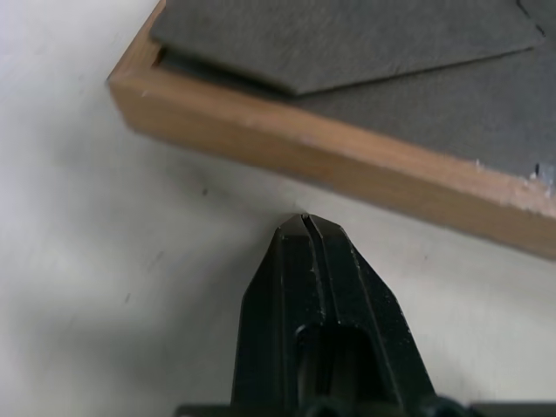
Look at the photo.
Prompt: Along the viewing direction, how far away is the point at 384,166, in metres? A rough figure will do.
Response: From the lens, the point at 384,166 is about 0.09 m away.

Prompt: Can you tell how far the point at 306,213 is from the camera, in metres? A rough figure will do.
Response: The camera is separated from the point at 306,213 by 0.10 m.

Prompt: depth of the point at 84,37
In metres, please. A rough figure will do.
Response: From where the picture was taken, the point at 84,37 is about 0.12 m away.

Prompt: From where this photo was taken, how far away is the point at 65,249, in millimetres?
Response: Measured from the camera, the point at 65,249 is 93 mm away.

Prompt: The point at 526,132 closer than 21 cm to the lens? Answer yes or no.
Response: Yes

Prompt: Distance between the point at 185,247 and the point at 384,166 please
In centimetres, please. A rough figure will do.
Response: Straight-line distance, the point at 185,247 to the point at 384,166: 6 cm.

